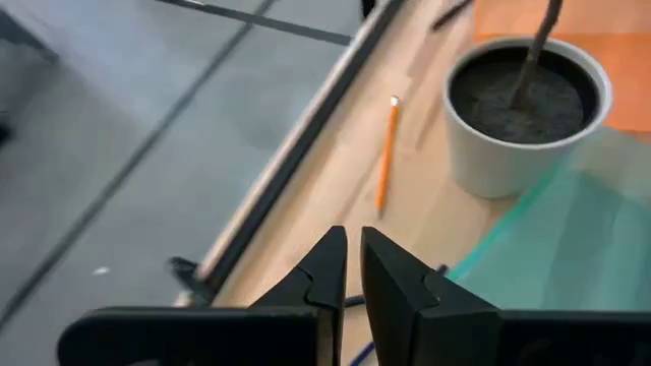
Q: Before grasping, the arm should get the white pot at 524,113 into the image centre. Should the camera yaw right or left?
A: right
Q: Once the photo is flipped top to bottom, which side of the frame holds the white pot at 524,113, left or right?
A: right
